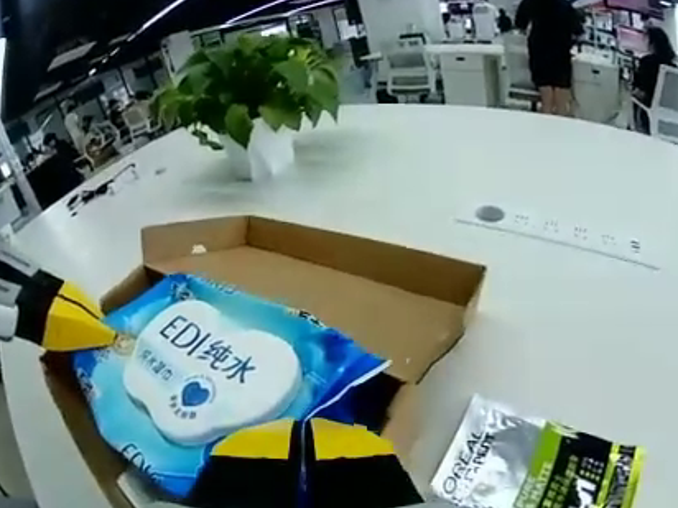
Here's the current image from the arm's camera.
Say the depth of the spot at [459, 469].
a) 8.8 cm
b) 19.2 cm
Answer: b
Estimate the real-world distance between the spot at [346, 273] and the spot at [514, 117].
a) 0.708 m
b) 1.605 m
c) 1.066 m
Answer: a
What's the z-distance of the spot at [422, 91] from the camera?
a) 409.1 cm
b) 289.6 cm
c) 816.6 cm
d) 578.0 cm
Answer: b
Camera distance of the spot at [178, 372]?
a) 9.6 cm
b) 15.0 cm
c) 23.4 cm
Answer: b
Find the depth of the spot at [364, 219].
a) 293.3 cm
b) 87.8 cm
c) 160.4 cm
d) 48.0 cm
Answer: d
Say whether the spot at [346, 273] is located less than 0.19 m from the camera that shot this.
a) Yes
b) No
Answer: b
